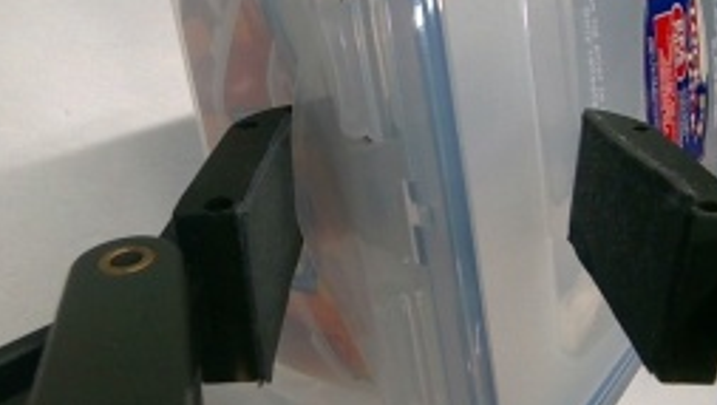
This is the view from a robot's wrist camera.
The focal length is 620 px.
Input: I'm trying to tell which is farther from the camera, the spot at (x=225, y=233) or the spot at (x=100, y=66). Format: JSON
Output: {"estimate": "spot at (x=100, y=66)"}
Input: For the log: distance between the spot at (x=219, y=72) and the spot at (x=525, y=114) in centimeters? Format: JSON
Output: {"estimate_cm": 6.8}
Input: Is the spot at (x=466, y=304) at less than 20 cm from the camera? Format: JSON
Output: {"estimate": true}
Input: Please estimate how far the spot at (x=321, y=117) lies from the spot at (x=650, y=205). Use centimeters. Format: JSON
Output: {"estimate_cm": 5.4}
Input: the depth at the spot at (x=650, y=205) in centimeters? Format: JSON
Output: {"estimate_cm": 8.5}
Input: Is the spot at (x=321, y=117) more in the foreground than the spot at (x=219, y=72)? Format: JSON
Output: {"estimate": true}
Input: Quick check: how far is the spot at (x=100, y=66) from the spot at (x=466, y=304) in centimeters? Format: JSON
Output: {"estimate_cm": 11.7}
